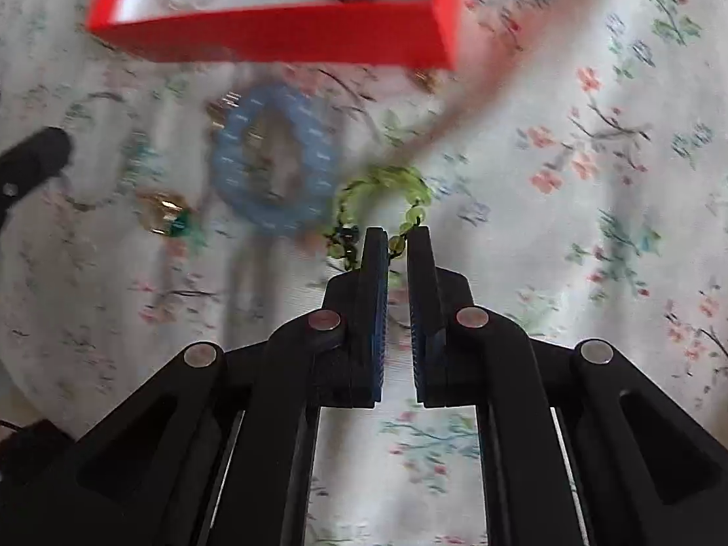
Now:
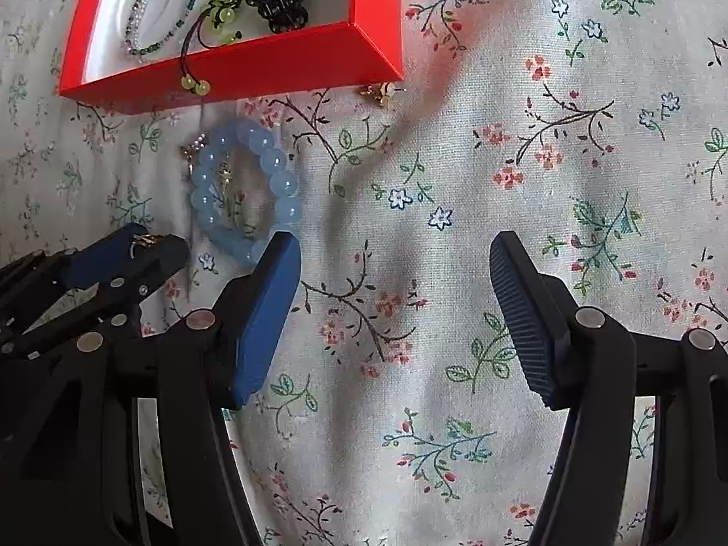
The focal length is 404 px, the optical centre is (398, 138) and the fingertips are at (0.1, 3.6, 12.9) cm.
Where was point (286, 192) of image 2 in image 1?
[319, 164]
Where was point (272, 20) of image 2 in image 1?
out of view
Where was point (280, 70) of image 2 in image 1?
[334, 39]
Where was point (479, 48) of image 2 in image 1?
[536, 51]
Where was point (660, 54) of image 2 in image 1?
[699, 85]
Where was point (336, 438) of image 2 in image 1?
[333, 422]
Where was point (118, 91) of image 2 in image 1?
[149, 36]
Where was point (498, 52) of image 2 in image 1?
[553, 58]
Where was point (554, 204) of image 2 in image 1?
[584, 214]
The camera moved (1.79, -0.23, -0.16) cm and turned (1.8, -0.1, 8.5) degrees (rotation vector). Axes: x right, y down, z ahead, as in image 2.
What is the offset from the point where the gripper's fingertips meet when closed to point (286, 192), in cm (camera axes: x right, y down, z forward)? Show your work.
Same point in image 1: (319, 164)
Lens distortion: too large to triangulate
Estimated depth ≈ 16.8 cm
Right of the camera ≈ -4.9 cm
Down from the camera ≈ 2.3 cm
From the fingertips = (right, down, depth) - fingertips = (-4.9, 2.3, 16.8) - (0.1, 3.6, 12.9) = (-5.0, -1.3, 3.9) cm
Would the fingertips close on that exact spot? no
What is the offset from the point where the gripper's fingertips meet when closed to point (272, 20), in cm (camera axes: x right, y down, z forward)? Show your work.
Same point in image 1: out of view, so can't triangulate
Estimated depth ≈ 14.3 cm
Right of the camera ≈ -4.8 cm
Down from the camera ≈ -4.5 cm
From the fingertips = (right, down, depth) - fingertips = (-4.8, -4.5, 14.3) - (0.1, 3.6, 12.9) = (-4.9, -8.1, 1.4) cm
Would the fingertips close on that exact spot? no
